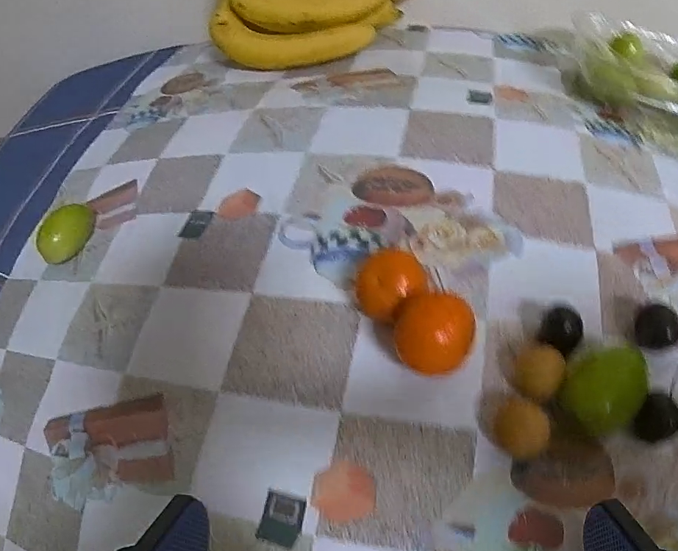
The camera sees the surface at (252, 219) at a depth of 30 cm.
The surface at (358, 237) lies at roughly 28 cm from the camera.
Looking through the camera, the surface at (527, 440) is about 17 cm away.
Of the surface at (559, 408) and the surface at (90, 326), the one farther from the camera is the surface at (90, 326).
